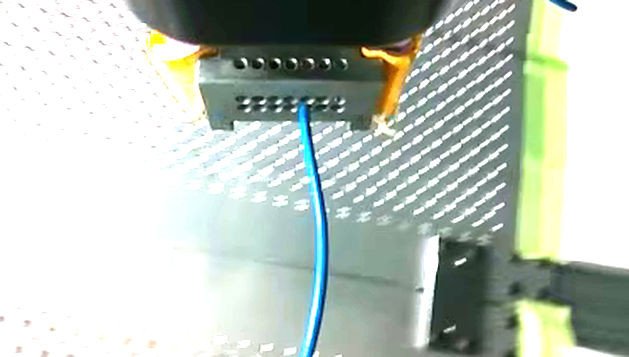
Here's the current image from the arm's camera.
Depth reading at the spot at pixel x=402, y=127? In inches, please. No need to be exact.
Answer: around 20 inches
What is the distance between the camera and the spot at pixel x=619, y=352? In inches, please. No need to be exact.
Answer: around 19 inches
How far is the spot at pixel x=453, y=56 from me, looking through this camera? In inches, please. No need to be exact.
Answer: around 21 inches
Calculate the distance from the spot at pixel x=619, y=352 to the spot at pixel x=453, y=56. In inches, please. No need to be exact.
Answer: around 13 inches
